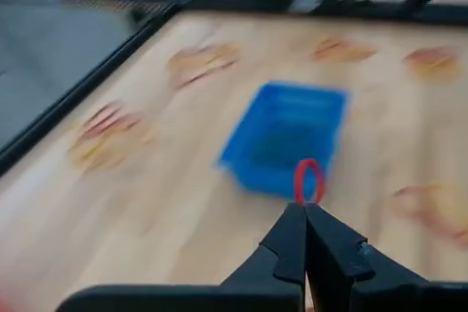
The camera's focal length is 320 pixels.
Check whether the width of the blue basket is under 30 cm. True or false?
True
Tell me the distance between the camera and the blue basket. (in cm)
Somewhere near 44.0 cm.
